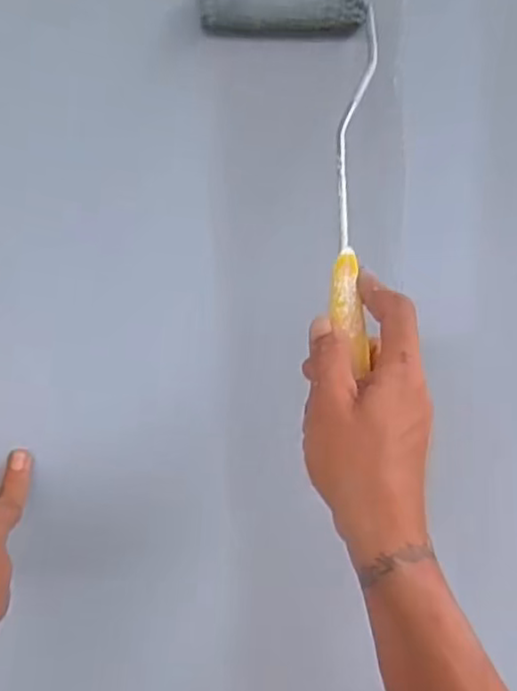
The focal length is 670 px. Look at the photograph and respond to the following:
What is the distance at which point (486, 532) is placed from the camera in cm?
56.5

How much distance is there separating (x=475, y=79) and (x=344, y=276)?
19.4 cm

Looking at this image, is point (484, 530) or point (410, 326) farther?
point (484, 530)

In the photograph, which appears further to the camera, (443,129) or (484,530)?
(484,530)

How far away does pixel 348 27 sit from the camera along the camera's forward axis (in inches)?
17.97

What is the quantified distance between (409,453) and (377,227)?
21.4 cm

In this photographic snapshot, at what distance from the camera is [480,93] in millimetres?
480

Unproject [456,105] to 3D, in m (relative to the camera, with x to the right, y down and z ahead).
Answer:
(0.139, -0.167, 0.477)

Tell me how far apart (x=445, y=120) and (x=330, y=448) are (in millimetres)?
272

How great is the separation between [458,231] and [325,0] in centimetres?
18.4

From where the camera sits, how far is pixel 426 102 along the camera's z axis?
473 millimetres

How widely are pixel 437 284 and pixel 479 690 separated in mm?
306

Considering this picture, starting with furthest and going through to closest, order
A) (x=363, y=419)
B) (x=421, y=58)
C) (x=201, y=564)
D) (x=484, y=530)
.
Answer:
(x=201, y=564), (x=484, y=530), (x=421, y=58), (x=363, y=419)

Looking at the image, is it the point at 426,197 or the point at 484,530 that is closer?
the point at 426,197

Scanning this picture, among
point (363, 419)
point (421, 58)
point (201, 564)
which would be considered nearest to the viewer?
point (363, 419)

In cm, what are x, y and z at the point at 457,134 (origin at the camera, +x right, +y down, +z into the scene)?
(14.1, -14.9, 48.1)

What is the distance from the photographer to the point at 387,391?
1.111 ft

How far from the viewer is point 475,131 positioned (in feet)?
1.59

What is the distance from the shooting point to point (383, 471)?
12.62 inches

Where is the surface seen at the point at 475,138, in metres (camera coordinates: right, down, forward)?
(0.155, -0.147, 0.486)

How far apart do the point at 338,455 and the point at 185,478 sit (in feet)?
1.56

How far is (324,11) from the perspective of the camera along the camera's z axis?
440 millimetres

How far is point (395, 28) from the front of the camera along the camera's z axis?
0.46m
